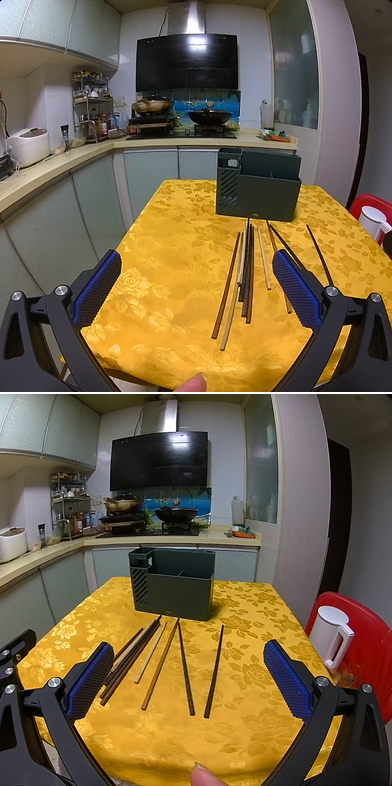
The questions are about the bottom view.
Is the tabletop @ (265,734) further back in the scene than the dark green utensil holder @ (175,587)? Nope
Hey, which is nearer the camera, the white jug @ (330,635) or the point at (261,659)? point at (261,659)
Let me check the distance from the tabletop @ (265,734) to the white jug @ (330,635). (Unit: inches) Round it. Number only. 19
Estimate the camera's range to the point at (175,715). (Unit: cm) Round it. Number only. 23
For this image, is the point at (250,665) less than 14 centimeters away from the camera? Nope
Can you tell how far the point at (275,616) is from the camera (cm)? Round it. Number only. 49
